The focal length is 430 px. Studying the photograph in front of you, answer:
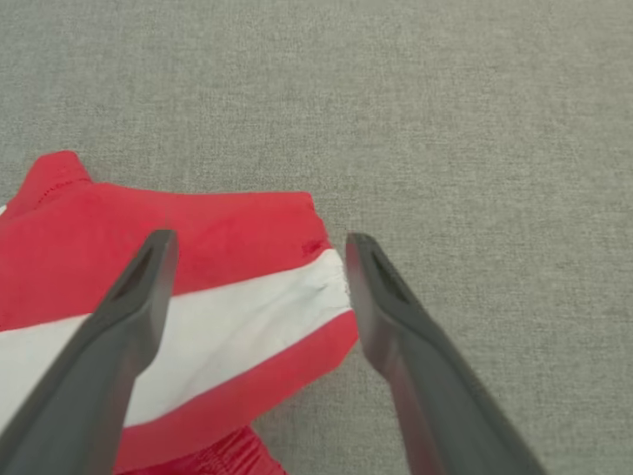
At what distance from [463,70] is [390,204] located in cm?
8.6

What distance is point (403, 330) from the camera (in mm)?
80

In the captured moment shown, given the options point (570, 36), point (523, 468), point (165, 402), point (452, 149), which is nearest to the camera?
point (523, 468)

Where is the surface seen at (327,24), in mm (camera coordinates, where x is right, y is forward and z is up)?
(6, 226, 114)

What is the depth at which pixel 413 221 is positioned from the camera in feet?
0.632

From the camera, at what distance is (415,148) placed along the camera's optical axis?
204 mm

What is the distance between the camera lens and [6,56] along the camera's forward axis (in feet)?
0.689

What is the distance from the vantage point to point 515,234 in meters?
0.196

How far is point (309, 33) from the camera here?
22.2 centimetres

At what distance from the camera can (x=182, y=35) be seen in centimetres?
21.7

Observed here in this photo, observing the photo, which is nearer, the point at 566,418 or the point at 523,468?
the point at 523,468

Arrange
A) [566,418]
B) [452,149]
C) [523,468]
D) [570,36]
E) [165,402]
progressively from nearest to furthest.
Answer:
[523,468], [165,402], [566,418], [452,149], [570,36]

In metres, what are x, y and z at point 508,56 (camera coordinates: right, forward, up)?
(0.097, 0.229, 0.093)

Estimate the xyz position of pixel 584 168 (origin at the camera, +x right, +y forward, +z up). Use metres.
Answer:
(0.121, 0.210, 0.032)

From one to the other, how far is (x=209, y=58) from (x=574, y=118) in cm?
18.1

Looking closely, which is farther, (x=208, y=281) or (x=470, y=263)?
(x=470, y=263)

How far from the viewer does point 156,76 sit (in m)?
0.206

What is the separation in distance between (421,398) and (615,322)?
15.8cm

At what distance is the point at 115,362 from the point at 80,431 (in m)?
0.013

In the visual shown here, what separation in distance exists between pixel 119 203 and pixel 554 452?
187 millimetres

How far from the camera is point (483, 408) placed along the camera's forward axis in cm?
6.9

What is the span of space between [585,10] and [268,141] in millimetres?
195

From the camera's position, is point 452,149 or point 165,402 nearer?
point 165,402
